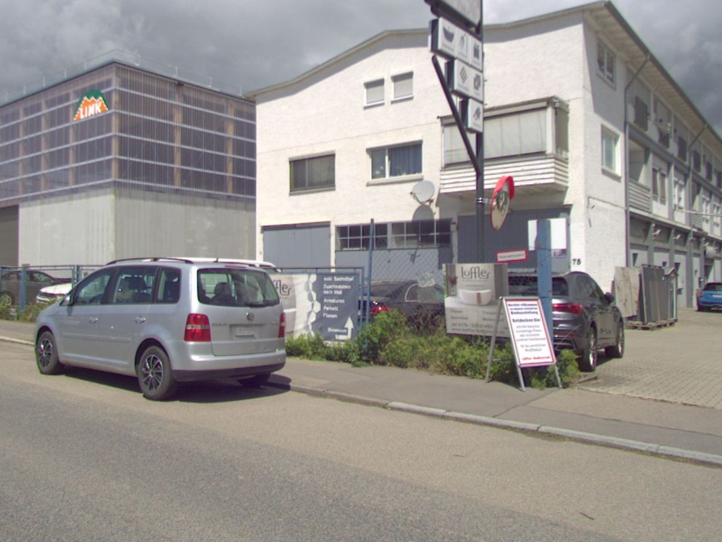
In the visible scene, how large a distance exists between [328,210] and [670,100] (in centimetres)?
1721

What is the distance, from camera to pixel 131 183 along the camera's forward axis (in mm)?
33065

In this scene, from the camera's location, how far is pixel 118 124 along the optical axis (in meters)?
32.6

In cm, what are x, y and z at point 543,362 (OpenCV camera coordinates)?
(225, 109, 813)

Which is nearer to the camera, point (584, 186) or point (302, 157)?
point (584, 186)

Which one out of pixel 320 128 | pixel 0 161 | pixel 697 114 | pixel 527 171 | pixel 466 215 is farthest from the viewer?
pixel 0 161

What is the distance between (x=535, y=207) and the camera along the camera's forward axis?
20742 mm

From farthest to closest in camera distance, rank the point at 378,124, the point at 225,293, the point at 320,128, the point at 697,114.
1. the point at 697,114
2. the point at 320,128
3. the point at 378,124
4. the point at 225,293

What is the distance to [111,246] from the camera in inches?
1277

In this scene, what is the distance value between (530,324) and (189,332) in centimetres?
548

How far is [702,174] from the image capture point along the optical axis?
39.0 meters

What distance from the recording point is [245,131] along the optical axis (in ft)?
145

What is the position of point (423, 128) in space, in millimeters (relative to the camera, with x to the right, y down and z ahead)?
(2231, -5039, 23054)

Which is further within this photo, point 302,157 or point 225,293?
point 302,157

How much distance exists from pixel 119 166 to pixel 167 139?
35.2ft

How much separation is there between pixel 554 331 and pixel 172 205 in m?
30.4

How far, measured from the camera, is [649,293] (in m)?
19.9

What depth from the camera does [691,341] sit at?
54.1ft

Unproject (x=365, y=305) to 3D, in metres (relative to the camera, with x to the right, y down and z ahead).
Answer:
(0.05, 0.52, 10.02)

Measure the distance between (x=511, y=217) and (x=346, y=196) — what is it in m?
6.80

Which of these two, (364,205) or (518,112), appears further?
(364,205)

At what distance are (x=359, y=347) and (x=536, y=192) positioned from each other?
493 inches

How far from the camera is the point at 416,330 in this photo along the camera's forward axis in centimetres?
1056
